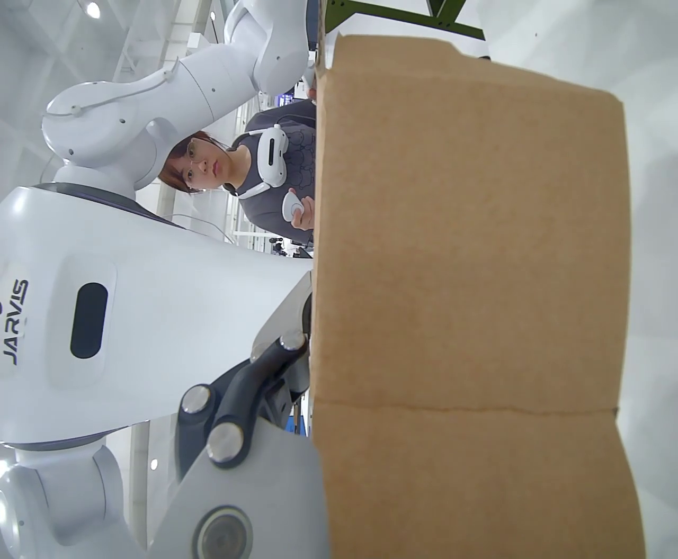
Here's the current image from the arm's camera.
Work out how far the surface at <183, 20> is from the surface at <266, 491>. Answer in cm. Round it. Return JSON.
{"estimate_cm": 672}
camera-to-surface at <203, 320> minus camera-to-surface at <292, 316>? Answer in cm. Round it. Return JSON.
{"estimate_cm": 19}
The surface at <266, 491>: less than 7 cm from camera? Return JSON.
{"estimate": true}
Please report the distance between the lens and the surface at <118, 365>. Answer in cm. Round it. Return JSON.
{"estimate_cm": 24}
Are the camera and the surface at <246, 39> more than 60 cm apart? Return JSON.
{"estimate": false}
